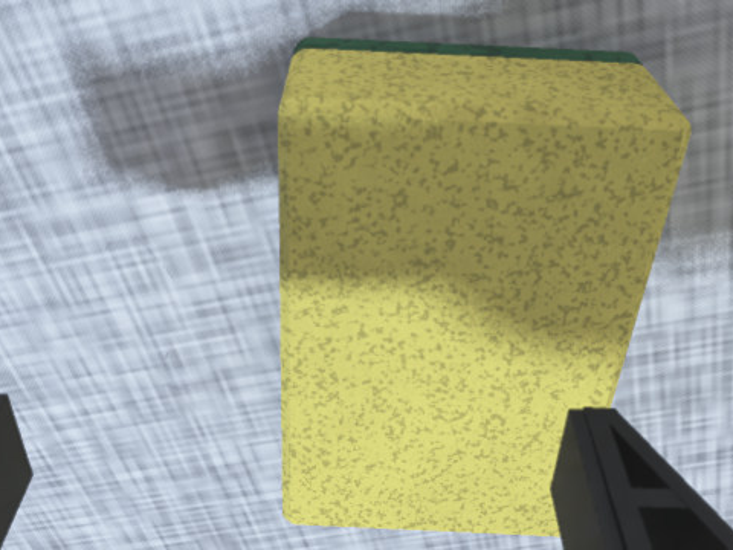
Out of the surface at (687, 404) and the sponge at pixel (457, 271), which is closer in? sponge at pixel (457, 271)
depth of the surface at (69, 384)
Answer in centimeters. 21.0
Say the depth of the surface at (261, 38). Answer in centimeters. 16.0
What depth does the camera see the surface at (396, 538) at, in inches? 9.6
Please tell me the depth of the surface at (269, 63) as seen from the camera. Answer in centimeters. 16.3
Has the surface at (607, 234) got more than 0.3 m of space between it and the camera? no
